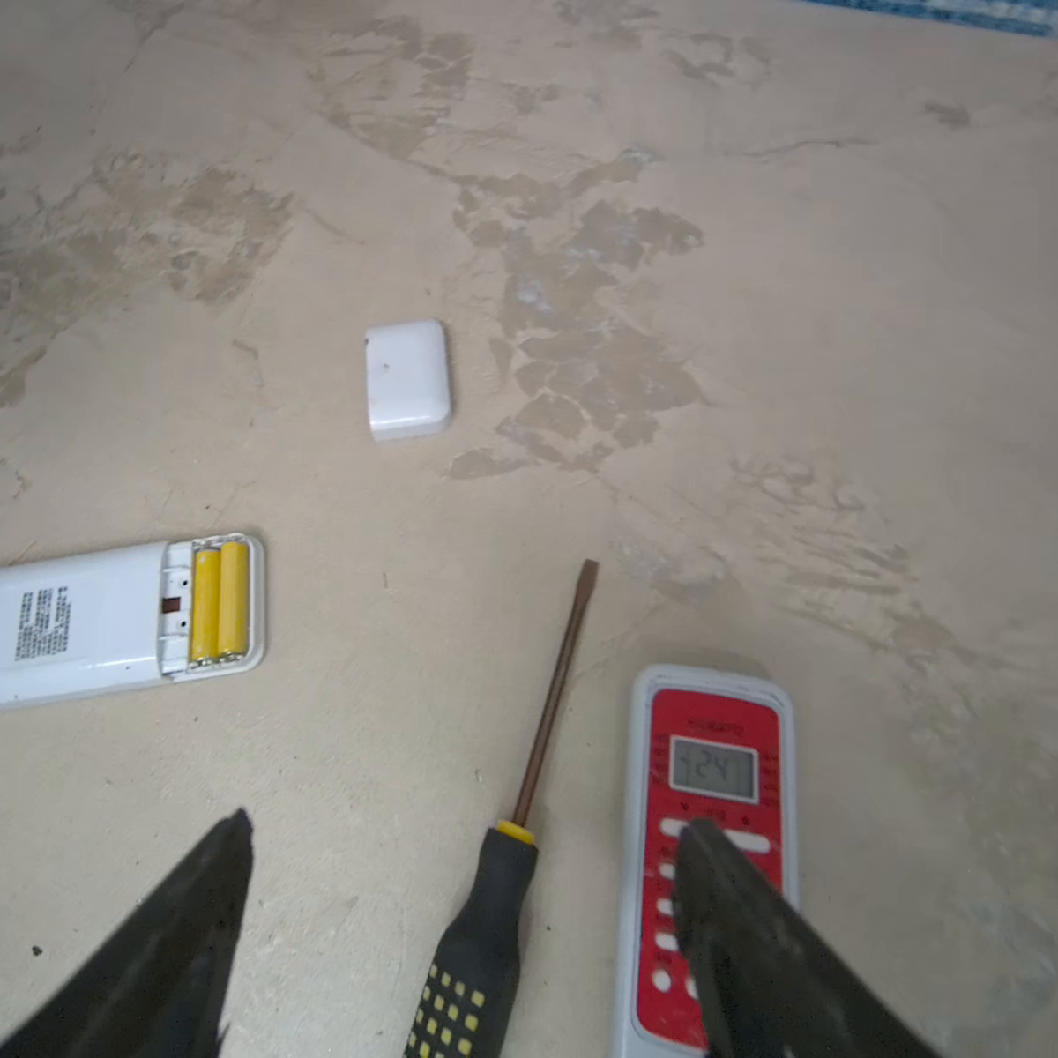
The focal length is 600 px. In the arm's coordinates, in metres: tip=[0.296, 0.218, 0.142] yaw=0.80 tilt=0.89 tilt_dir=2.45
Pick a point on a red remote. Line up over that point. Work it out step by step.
Red remote: pixel (712, 770)
Where the gripper would land: (491, 834)
Offset right in the image ≈ 0.075 m
Offset up in the image ≈ 0.018 m
Image right, in the arm's axes = (cos(yaw), sin(yaw)) = (cos(0.80), sin(0.80)) = (0.697, 0.717)
Image up, in the arm's axes = (-sin(yaw), cos(yaw)) = (-0.717, 0.697)
Move = offset right · image right + offset up · image up = 0.075 · (0.697, 0.717) + 0.018 · (-0.717, 0.697) = (0.039, 0.066) m
Goal = tip + move = (0.296, 0.218) + (0.039, 0.066) = (0.335, 0.284) m
Distance to move = √(0.039² + 0.066²) = 0.077 m
Lined up already (within 0.02 m)? 0.077 ≥ 0.02, so no
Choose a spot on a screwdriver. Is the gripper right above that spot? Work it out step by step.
Screwdriver: pixel (479, 944)
Where the gripper would land: (491, 834)
Offset right in the image ≈ -0.003 m
Offset up in the image ≈ -0.028 m
Image right, in the arm's axes = (cos(yaw), sin(yaw)) = (cos(0.80), sin(0.80)) = (0.697, 0.717)
Image up, in the arm's axes = (-sin(yaw), cos(yaw)) = (-0.717, 0.697)
Move = offset right · image right + offset up · image up = -0.003 · (0.697, 0.717) + (-0.028) · (-0.717, 0.697) = (0.018, -0.022) m
Goal = tip + move = (0.296, 0.218) + (0.018, -0.022) = (0.314, 0.196) m
Distance to move = √(0.018² + (-0.022)²) = 0.028 m
Lined up (within 0.02 m)? 0.028 ≥ 0.02, so no
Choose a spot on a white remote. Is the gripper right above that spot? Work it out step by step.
White remote: pixel (66, 622)
Where the gripper would land: (491, 834)
Offset right in the image ≈ -0.166 m
Offset up in the image ≈ 0.072 m
Image right, in the arm's axes = (cos(yaw), sin(yaw)) = (cos(0.80), sin(0.80)) = (0.697, 0.717)
Image up, in the arm's axes = (-sin(yaw), cos(yaw)) = (-0.717, 0.697)
Move = offset right · image right + offset up · image up = -0.166 · (0.697, 0.717) + 0.072 · (-0.717, 0.697) = (-0.167, -0.069) m
Goal = tip + move = (0.296, 0.218) + (-0.167, -0.069) = (0.129, 0.149) m
Distance to move = √((-0.167)² + (-0.069)²) = 0.181 m
Lined up (within 0.02 m)? 0.181 ≥ 0.02, so no
